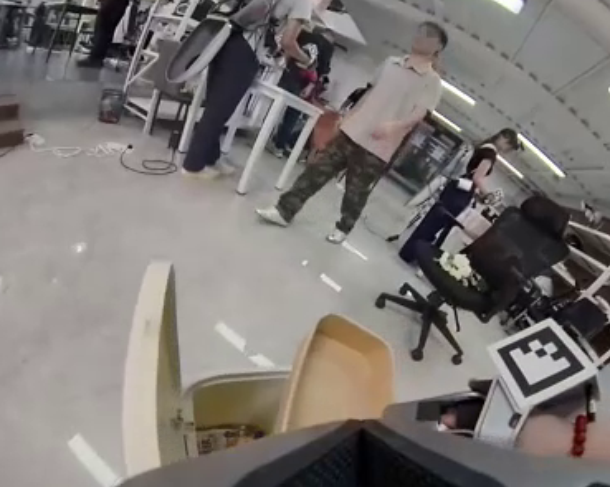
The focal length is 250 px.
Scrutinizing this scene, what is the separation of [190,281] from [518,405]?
104.1 cm

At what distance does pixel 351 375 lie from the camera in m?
0.26

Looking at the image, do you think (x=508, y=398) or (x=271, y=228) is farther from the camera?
(x=271, y=228)

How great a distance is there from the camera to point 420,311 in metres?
1.31

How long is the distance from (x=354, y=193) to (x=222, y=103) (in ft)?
3.26

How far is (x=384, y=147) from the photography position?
4.634ft

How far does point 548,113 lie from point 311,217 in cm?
397.6

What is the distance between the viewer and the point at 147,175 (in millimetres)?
1499

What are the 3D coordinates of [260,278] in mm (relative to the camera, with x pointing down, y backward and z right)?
(155, -1148, -207)

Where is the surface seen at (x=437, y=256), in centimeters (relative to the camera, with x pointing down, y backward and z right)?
(4.9, -116.1, 66.9)

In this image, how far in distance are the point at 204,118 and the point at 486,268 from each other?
196.0cm

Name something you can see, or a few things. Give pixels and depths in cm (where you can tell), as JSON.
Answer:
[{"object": "man", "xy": [381, 132], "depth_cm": 130.2}, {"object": "container", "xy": [333, 370], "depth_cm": 25.7}, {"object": "lid", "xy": [151, 364]}]

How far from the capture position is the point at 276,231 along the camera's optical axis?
1582 millimetres

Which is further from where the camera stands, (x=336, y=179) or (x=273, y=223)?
(x=336, y=179)

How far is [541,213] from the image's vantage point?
3.560 feet

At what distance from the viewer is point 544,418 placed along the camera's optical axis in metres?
0.10

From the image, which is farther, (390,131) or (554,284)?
(554,284)

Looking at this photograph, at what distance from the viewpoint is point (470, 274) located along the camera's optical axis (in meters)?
1.05
